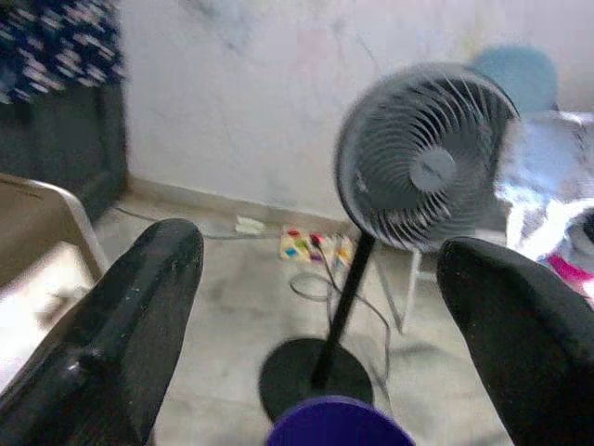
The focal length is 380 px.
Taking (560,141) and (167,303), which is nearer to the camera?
(167,303)

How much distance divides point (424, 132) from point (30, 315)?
47.3cm

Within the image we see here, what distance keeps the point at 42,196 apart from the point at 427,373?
104.9 cm

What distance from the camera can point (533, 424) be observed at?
0.07 m

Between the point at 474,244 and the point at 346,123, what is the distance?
0.45 metres

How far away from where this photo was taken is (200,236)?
0.10 meters

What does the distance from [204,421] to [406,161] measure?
0.71m

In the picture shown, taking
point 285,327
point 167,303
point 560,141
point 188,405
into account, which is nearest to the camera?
point 167,303

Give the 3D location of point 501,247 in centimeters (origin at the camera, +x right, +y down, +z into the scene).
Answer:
(4.7, 0.5, 8.7)

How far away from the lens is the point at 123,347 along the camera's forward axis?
57mm

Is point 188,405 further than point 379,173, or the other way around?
point 188,405

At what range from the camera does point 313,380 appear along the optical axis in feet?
3.04

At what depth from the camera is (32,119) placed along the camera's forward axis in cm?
90.7

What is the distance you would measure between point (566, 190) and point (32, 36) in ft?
3.22

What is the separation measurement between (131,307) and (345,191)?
494 millimetres

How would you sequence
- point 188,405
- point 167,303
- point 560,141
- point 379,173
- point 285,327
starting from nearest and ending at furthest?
point 167,303, point 560,141, point 379,173, point 188,405, point 285,327

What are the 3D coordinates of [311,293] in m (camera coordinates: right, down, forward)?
(0.039, 0.225, 1.229)

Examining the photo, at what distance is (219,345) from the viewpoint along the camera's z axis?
39.50 inches

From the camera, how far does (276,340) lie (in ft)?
3.44

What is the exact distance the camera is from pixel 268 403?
882 millimetres

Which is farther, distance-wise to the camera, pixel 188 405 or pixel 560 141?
pixel 188 405

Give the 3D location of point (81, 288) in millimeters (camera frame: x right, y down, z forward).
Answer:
(-163, 48, 281)

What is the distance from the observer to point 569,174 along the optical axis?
182 millimetres
